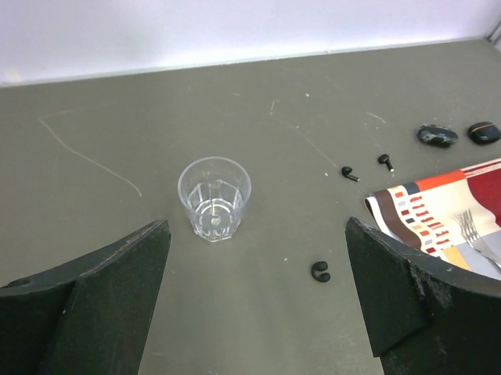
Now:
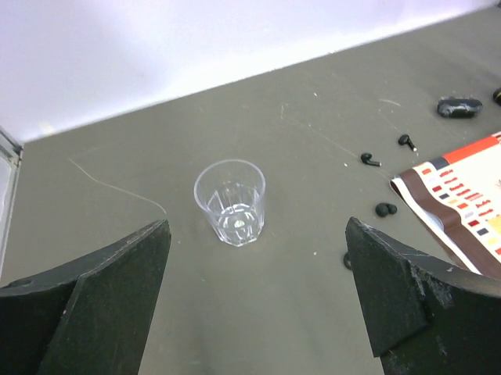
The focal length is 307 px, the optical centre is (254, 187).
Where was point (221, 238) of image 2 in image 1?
[196, 232]
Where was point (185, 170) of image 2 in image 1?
[165, 153]
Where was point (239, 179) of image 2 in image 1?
[223, 176]
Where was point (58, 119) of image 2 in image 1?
[27, 68]
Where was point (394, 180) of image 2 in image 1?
[368, 198]
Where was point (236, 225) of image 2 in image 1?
[213, 221]
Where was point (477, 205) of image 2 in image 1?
[436, 234]
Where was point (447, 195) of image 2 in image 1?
[413, 220]
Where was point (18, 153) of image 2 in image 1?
out of view
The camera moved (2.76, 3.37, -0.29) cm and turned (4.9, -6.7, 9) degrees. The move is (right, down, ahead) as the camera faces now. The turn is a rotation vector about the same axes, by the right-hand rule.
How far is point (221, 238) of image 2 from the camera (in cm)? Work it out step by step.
In image 1: (196, 232)
Lens distortion: small
With the camera's turn undone = (196, 232) rotated by (-4.9, 6.7, -9) degrees = (242, 264)
Parallax in y = 264 - 238 = 26 px
Pixels from centre = 264 - 187 = 77 px
Depth = (focal length * move down - pixels from centre * move ahead) / parallax = (307 * 3.37 - 77 * (-0.29)) / 26 = (1034.59 - (-22.33)) / 26 = 1056.92 / 26 = 40.7 cm
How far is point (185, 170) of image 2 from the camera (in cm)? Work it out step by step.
In image 1: (165, 153)
Lens distortion: small
With the camera's turn undone = (165, 153) rotated by (-4.9, 6.7, -9) degrees = (201, 191)
Parallax in y = 191 - 170 = 21 px
Pixels from centre = 191 - 187 = 4 px
Depth = (focal length * move down - pixels from centre * move ahead) / parallax = (307 * 3.37 - 4 * (-0.29)) / 21 = (1034.59 - (-1.16)) / 21 = 1035.75 / 21 = 49.3 cm
